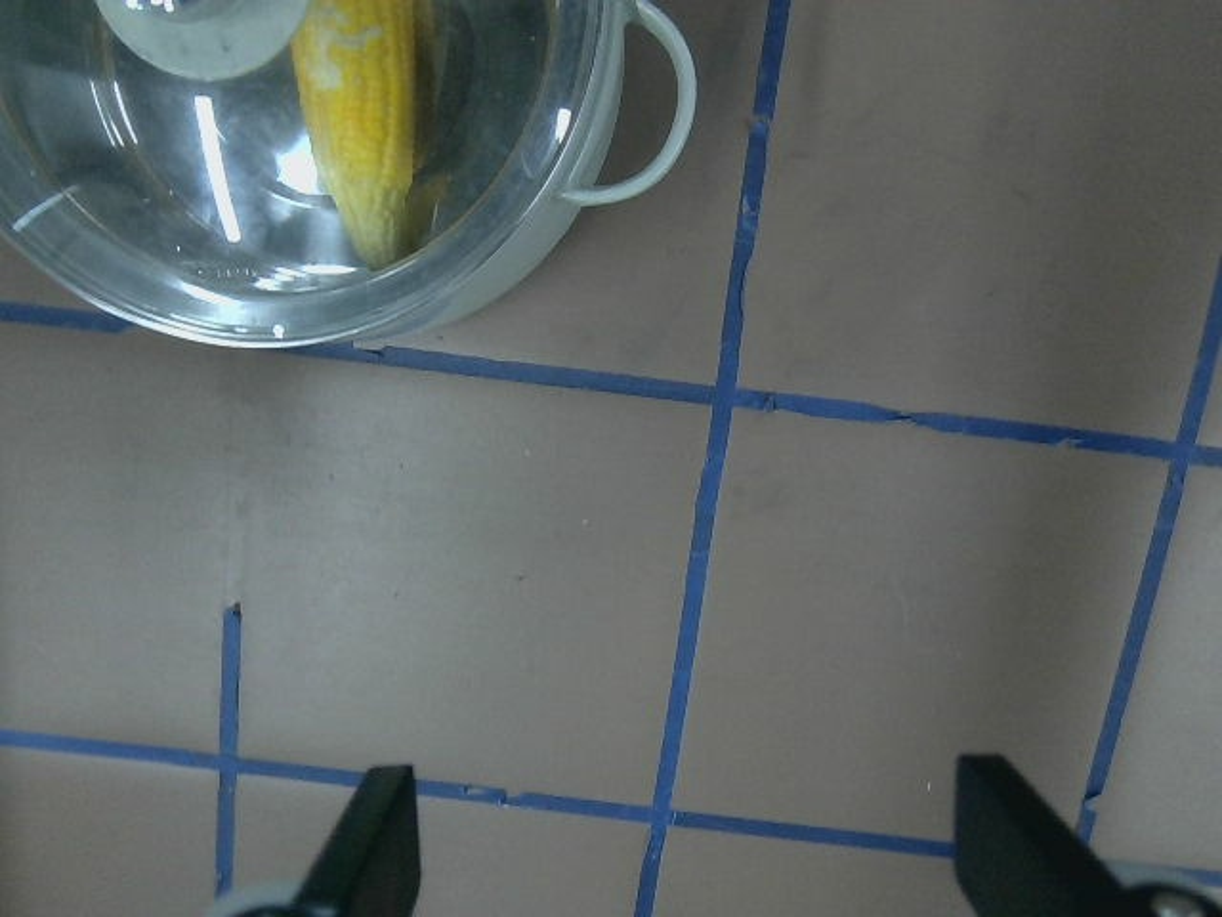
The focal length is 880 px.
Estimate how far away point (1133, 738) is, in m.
0.481
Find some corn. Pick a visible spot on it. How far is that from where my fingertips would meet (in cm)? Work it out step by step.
Where the fingertips would meet: pixel (682, 784), depth: about 16.0 cm
Corn: pixel (354, 46), depth: about 32.9 cm
Ahead = object depth - fingertip depth = 32.9 - 16.0 = 16.9 cm
Right of the fingertips: about -11.1 cm
Down from the fingertips: about -21.2 cm
Straight-line distance = sqrt(ahead^2 + right^2 + down^2) = sqrt(16.9^2 + (-11.1)^2 + (-21.2)^2) = 29.3 cm
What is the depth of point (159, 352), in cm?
45.0
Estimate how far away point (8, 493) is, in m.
0.466
